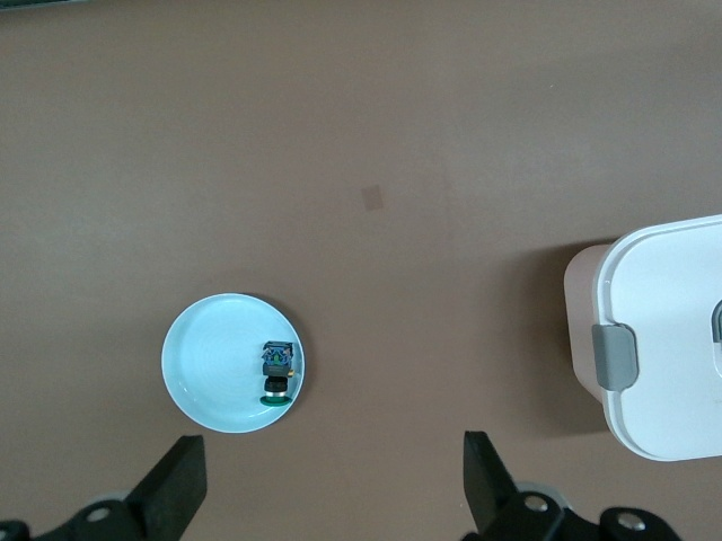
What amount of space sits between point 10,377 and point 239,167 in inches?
16.56

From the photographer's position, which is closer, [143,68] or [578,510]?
[143,68]

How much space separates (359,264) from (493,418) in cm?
27.5

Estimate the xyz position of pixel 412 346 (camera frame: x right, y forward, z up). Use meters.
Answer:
(0.063, 0.577, -0.094)

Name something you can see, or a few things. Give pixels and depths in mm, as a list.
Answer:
- light blue plate (204, 361): 577 mm

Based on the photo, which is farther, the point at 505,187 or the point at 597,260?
the point at 505,187

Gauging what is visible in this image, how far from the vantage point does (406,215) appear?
562 mm

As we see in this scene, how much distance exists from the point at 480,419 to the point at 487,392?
0.127ft

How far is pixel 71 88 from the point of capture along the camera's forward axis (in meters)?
0.55

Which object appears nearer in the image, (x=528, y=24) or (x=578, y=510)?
(x=528, y=24)

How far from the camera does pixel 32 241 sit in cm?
56.8

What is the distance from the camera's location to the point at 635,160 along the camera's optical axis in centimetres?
55.3

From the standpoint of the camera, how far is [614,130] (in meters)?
0.55

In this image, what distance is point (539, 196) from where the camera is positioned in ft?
1.83

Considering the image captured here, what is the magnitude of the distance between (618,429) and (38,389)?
0.71 m

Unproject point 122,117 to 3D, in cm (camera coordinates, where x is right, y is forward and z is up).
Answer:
(-30.9, 55.3, 20.2)

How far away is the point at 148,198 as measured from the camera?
562 millimetres

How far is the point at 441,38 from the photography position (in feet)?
1.78
